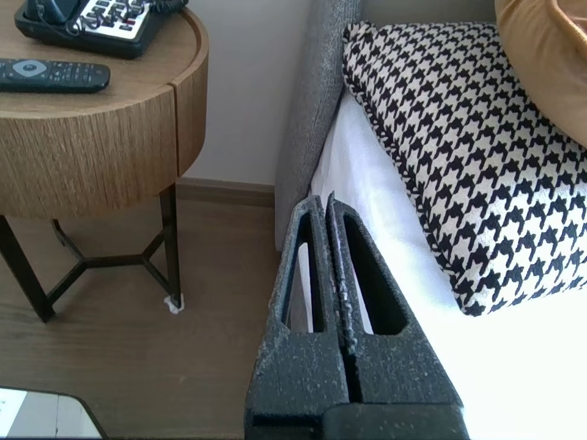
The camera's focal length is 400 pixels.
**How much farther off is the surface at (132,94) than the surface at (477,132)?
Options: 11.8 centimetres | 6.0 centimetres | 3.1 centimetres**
11.8 centimetres

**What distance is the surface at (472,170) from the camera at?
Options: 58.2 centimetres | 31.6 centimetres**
31.6 centimetres

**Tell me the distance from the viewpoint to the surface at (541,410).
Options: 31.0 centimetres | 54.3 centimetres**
31.0 centimetres

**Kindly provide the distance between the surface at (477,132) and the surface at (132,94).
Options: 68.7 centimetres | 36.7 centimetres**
36.7 centimetres

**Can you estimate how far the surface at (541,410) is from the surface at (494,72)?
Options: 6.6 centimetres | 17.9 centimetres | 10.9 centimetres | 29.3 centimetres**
29.3 centimetres

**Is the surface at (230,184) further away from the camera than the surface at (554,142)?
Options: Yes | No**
Yes

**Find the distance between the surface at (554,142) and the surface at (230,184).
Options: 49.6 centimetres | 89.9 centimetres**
89.9 centimetres

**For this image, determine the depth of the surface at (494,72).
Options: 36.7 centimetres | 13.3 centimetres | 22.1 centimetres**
36.7 centimetres

